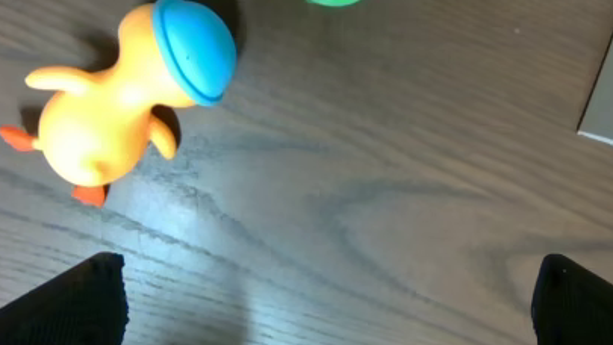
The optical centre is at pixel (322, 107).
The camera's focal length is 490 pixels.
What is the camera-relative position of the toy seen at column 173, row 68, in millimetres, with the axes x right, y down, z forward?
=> -64, -17, 212
